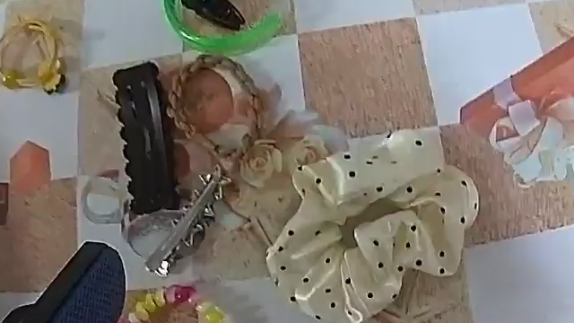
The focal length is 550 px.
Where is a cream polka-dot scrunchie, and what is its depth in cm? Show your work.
Position in the image: (370, 233)
Endpoints: (271, 277), (466, 173)
Size in pixels = √((466 - 271)² + (277 - 173)²) = 221 px
True size ≈ 10.0 cm
Distance = focal length × true size / size in pixels = 550 × 10.0 / 221 = 24.9 cm
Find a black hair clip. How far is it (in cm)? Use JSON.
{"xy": [146, 135], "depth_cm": 27.9}
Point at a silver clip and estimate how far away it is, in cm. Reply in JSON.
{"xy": [186, 229], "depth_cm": 25.7}
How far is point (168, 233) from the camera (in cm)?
26.3
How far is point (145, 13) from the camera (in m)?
0.313
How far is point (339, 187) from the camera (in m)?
0.223
